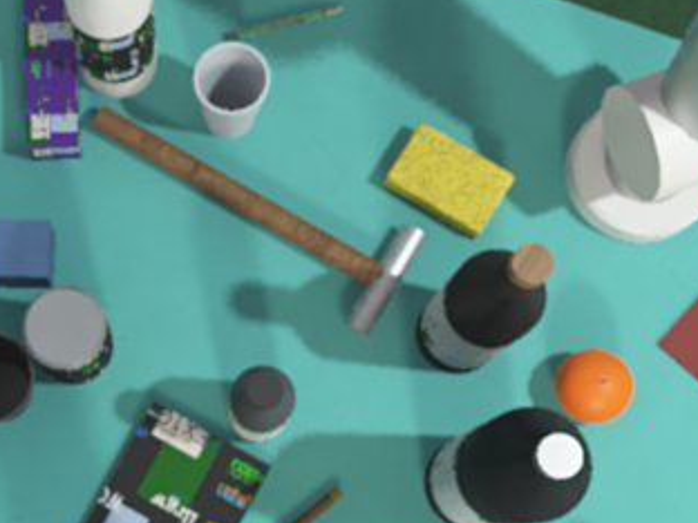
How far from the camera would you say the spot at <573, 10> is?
The spot at <573, 10> sits about 139 cm away.
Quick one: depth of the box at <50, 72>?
Estimated at 129 cm.
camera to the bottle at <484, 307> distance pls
The camera is 109 cm from the bottle at <484, 307>.
